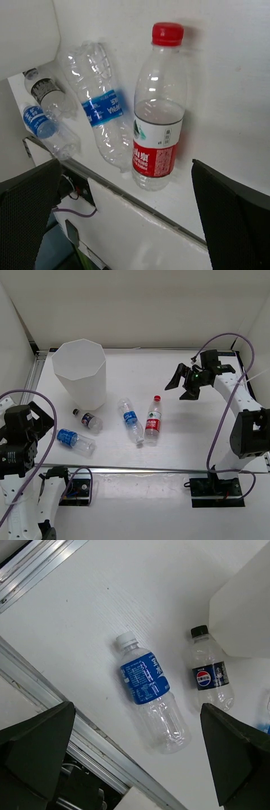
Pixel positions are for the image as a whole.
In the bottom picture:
Right now, the short black-capped bottle at (210, 674) is 10.5 in from the gripper tips.
Right now, the metal rail at (27, 685) is 11.5 in from the gripper tips.
